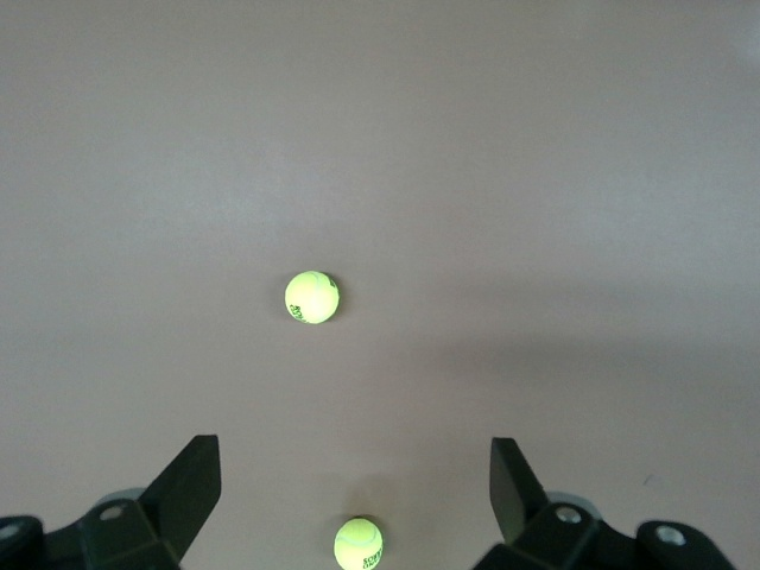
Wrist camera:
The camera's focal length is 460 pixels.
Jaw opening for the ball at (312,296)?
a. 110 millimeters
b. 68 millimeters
b
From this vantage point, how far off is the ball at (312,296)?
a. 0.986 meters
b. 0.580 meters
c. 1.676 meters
b
